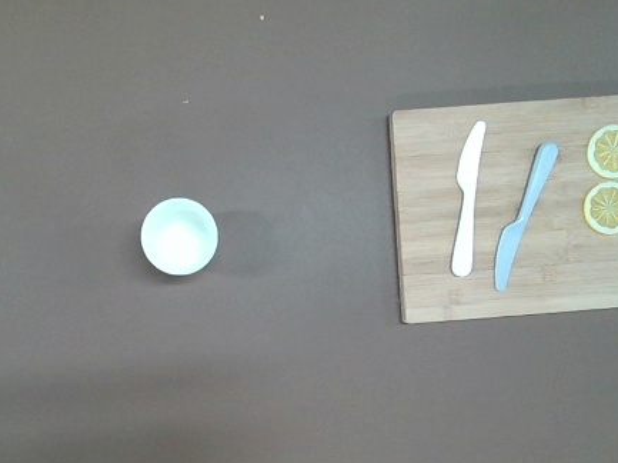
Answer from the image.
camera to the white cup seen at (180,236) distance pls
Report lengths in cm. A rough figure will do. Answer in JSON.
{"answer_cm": 57}
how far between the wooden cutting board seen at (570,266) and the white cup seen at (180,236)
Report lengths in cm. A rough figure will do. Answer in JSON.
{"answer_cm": 44}
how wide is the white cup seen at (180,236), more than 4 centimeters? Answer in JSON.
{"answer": true}
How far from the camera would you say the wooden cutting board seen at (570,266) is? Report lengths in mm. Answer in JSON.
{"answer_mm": 623}
